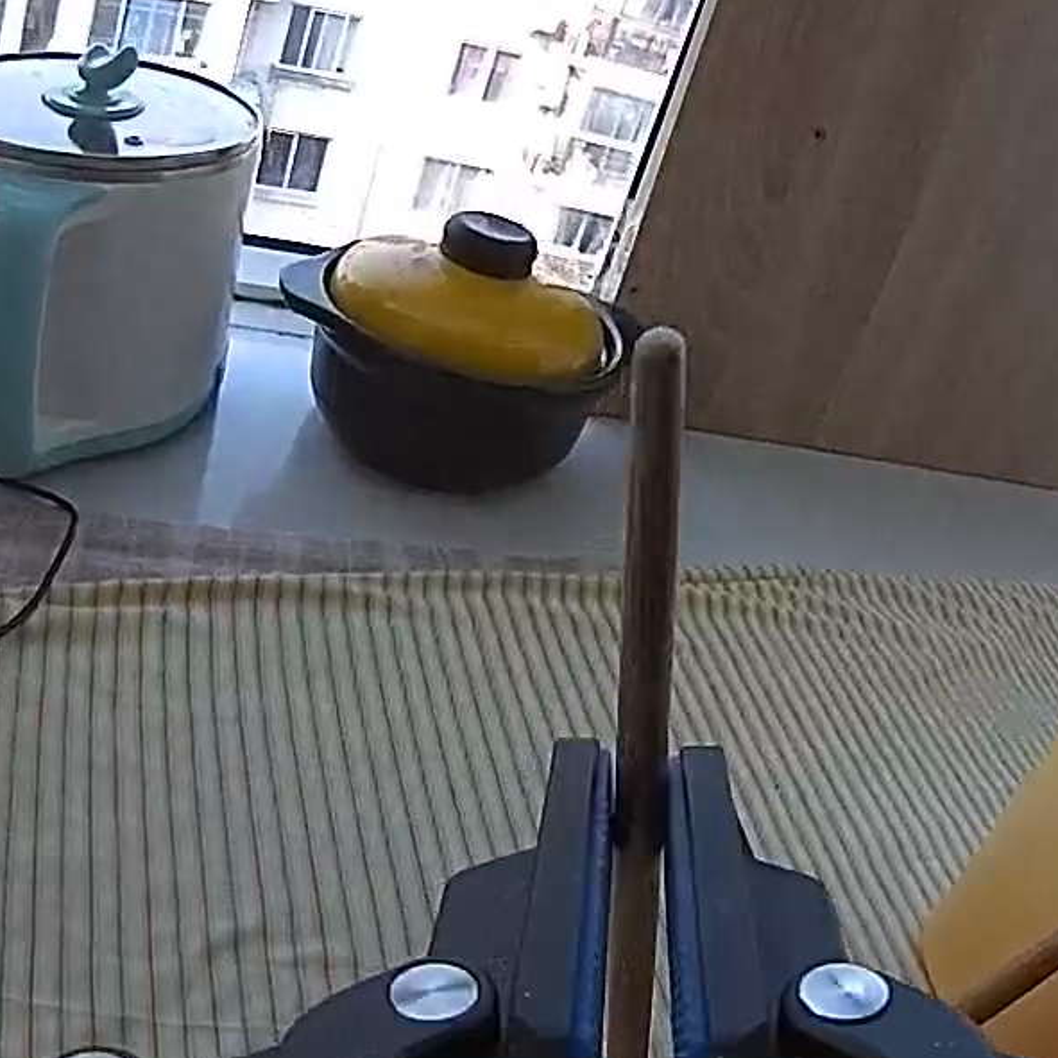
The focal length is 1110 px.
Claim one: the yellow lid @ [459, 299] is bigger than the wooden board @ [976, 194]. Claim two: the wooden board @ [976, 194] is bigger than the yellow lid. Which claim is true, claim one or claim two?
claim two

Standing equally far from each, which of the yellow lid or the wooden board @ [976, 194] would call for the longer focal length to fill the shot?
the yellow lid

